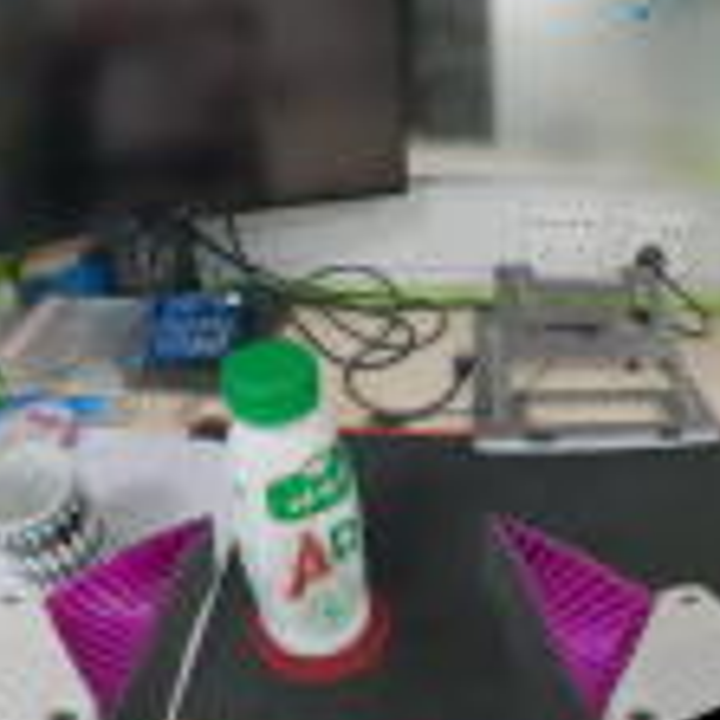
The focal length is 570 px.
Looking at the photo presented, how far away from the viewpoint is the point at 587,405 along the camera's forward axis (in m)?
0.505

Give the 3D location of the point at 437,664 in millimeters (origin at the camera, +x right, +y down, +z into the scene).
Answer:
(48, 187, 308)

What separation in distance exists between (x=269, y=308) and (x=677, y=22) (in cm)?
59.7

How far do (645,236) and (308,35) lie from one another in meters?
0.424

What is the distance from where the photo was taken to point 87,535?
315mm

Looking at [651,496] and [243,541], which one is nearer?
[243,541]

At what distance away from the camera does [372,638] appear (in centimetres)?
32.5

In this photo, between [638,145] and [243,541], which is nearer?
[243,541]

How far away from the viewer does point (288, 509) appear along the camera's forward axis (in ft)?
0.772

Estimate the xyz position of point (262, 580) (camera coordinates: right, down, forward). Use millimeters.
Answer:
(-48, 112, 267)

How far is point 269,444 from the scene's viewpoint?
0.226 m

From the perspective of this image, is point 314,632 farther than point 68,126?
No

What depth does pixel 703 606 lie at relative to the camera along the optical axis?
0.086 meters

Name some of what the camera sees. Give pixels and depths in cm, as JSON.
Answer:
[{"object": "dark mat", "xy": [424, 697], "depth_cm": 29.0}, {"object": "white plastic bottle", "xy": [295, 502], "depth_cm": 23.5}, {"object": "grey metal stand", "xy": [587, 366], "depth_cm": 55.8}, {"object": "dark monitor", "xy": [145, 74], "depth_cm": 44.9}]

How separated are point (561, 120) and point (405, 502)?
0.436 metres

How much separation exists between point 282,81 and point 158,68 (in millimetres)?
118

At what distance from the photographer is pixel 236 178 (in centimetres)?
52.3

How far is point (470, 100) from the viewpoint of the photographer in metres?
0.564
